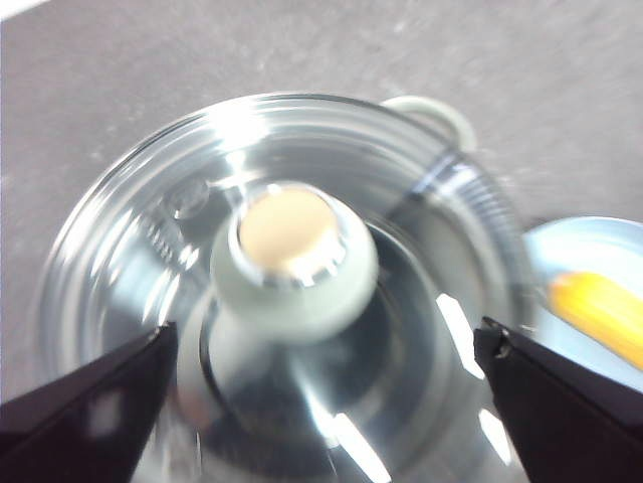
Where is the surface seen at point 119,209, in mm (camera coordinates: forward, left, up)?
(246, 113, 17)

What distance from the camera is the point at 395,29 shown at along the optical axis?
1.606 ft

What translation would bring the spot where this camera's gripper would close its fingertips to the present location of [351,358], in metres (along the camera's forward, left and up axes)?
(0.179, -0.015, -0.053)

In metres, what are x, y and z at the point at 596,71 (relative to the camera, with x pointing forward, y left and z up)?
(0.463, -0.270, 0.172)

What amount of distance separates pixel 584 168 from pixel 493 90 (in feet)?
0.38

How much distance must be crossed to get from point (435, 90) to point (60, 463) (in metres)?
0.45

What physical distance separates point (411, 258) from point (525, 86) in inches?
10.34

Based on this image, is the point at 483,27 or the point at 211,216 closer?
the point at 211,216

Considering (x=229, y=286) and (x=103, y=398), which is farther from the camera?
(x=229, y=286)

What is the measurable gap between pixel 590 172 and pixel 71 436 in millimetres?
444

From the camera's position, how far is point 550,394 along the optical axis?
9.8 cm

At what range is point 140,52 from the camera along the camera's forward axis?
18.72 inches

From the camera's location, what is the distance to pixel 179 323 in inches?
11.47

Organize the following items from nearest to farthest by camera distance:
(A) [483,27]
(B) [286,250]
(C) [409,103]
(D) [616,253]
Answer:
(B) [286,250], (C) [409,103], (D) [616,253], (A) [483,27]

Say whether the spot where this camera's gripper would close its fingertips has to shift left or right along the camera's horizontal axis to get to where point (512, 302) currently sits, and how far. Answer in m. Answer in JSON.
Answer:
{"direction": "right", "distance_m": 0.095}

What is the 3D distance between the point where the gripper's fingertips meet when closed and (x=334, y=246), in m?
0.05

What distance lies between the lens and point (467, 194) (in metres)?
0.26

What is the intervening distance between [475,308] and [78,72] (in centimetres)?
44.7

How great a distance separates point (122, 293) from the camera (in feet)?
0.82

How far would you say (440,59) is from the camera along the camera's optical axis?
1.547 ft

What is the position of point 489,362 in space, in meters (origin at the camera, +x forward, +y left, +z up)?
(0.126, -0.044, -0.033)

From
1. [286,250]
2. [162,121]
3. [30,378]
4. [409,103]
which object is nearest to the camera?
[286,250]

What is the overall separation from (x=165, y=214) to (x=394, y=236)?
145 millimetres

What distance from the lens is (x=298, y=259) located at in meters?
0.17

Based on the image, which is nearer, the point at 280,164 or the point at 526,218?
the point at 280,164

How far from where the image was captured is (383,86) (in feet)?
1.50

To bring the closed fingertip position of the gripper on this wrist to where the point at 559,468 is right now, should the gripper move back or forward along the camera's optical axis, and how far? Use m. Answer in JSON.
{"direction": "back", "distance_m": 0.036}
